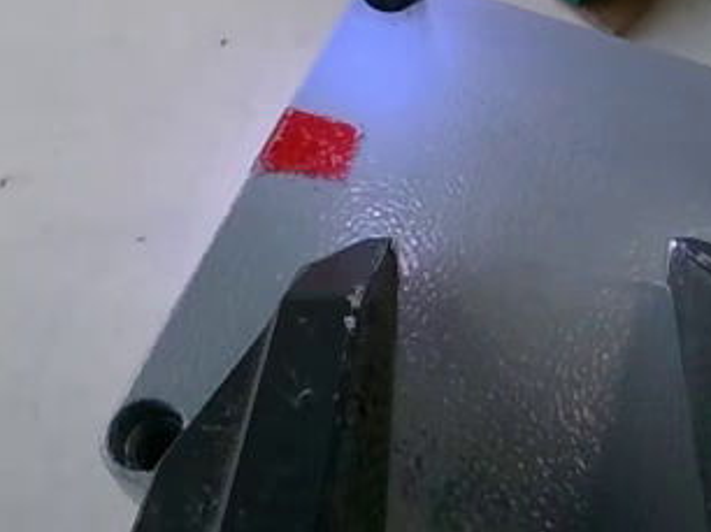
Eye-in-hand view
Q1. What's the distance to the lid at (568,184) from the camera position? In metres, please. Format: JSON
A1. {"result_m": 0.113}

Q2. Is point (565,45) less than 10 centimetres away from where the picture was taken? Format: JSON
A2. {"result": false}

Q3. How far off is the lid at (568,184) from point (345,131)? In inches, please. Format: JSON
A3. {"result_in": 1.1}

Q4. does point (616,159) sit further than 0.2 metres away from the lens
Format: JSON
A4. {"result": false}

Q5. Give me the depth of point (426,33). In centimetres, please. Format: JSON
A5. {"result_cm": 12.3}

